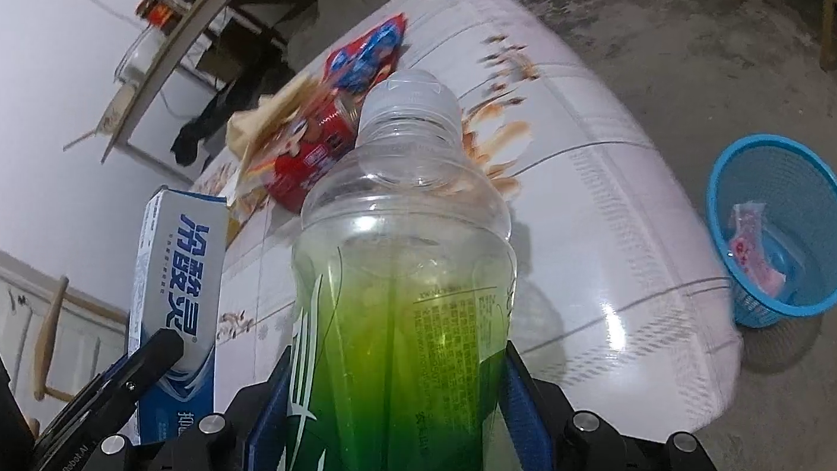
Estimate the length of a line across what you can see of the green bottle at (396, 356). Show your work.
Physical size: about 5.9 cm
Endpoints: (293, 354), (503, 360)
Size in the image = sqrt((503 - 293)^2 + (360 - 354)^2) = 210 px
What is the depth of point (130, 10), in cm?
137.0
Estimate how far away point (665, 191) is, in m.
0.160
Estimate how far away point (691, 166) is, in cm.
52.7
